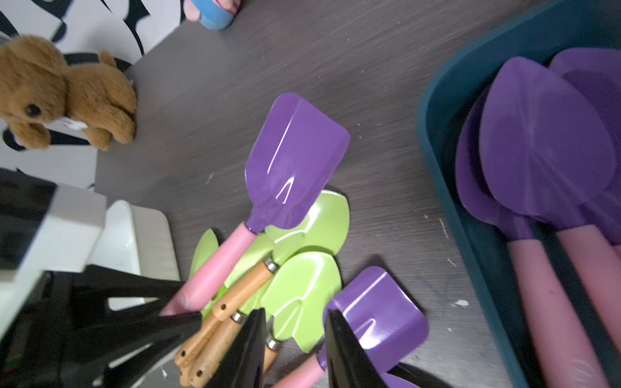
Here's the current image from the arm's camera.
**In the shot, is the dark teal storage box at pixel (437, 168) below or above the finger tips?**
above

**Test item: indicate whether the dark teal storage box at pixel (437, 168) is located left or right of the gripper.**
right

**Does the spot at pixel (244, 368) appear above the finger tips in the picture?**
no

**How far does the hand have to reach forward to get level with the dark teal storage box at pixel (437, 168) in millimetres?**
about 68 mm

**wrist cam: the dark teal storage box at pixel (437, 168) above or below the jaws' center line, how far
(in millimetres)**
up by 41 mm

